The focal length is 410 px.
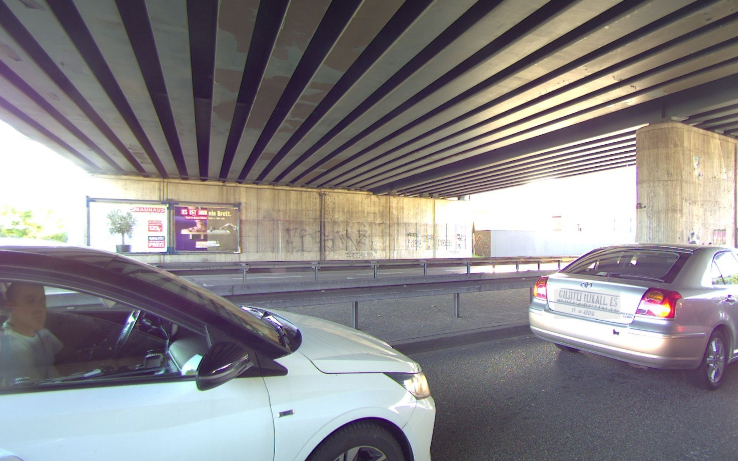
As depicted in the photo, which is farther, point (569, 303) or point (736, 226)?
point (736, 226)

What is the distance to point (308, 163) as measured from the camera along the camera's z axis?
2067 centimetres

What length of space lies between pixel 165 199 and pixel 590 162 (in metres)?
22.5

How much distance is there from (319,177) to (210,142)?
10151 millimetres

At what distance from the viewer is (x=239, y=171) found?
2561cm

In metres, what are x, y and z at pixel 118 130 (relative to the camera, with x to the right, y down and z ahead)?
(-8.72, -3.36, 14.27)

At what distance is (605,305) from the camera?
13.6 feet

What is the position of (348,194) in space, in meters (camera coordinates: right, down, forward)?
(-1.47, -2.46, 28.69)

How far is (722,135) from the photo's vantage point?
13.8m

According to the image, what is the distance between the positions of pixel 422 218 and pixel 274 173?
11896 mm

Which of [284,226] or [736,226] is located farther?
[284,226]

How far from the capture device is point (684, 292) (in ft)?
13.2

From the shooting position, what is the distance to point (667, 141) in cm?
1217

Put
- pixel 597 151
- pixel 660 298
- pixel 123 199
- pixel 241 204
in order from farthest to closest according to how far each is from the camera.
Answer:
pixel 241 204 → pixel 123 199 → pixel 597 151 → pixel 660 298

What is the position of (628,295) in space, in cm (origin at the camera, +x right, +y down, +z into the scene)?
(261, 63, 407)

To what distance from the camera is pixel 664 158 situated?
1214 cm

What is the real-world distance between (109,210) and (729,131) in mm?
27444

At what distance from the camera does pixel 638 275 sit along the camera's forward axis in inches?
167

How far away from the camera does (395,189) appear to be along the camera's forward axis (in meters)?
32.4

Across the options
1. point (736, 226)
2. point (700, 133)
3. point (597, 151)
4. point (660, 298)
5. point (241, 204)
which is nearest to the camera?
point (660, 298)

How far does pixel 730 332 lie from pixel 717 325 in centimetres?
17

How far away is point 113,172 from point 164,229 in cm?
382
